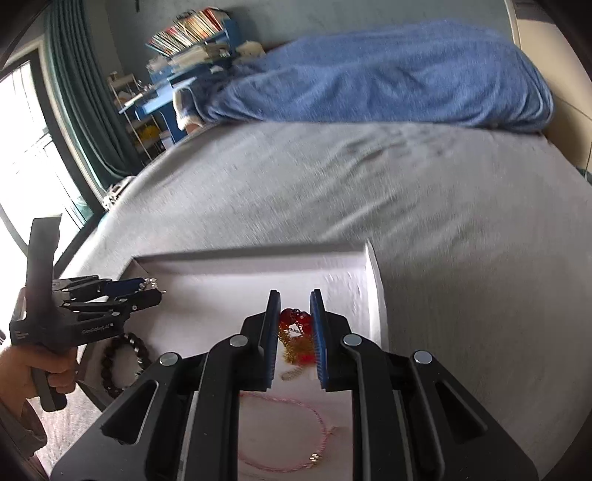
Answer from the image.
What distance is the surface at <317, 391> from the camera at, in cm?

13.3

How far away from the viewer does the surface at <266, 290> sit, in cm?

20.8

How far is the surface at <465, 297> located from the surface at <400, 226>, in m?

0.107

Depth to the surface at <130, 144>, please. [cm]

145.7

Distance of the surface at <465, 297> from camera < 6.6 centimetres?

no

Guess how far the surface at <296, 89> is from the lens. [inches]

24.3

